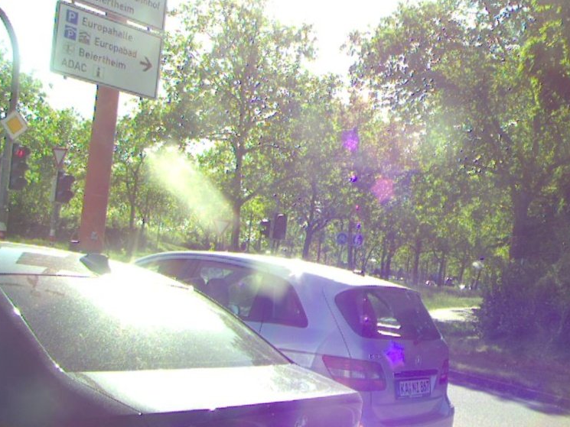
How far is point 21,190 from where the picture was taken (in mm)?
14279

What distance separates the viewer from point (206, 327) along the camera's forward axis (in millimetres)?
3313

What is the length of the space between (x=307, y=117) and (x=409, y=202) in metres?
5.93

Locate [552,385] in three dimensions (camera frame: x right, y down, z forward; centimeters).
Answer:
(456, 281, 1229)

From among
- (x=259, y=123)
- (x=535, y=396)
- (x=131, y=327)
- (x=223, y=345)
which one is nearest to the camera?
(x=131, y=327)

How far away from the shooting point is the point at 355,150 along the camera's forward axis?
3316 centimetres

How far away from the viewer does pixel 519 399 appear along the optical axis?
1182 centimetres

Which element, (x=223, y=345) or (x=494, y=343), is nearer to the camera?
(x=223, y=345)

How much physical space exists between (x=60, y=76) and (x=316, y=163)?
2143 centimetres

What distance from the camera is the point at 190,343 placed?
3138 mm

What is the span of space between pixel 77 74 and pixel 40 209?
65.4 m

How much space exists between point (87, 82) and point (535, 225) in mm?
23203

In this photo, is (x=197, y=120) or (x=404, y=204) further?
(x=197, y=120)

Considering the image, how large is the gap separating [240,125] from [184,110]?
3576 millimetres

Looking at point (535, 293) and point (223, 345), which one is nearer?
point (223, 345)

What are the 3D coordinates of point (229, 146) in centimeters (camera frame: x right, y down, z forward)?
(-285, -338, 4123)

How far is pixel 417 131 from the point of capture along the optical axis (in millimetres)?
28881

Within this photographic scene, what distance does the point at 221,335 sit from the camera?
3.35m

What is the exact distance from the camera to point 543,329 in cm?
1561

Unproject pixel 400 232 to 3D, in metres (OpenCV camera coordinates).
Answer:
(4.71, 0.75, 30.25)

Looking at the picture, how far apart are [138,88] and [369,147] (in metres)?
19.5

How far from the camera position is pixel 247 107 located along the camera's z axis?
33.4 m

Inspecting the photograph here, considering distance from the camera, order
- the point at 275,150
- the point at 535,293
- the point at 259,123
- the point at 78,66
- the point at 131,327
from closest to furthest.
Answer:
the point at 131,327 < the point at 78,66 < the point at 535,293 < the point at 259,123 < the point at 275,150
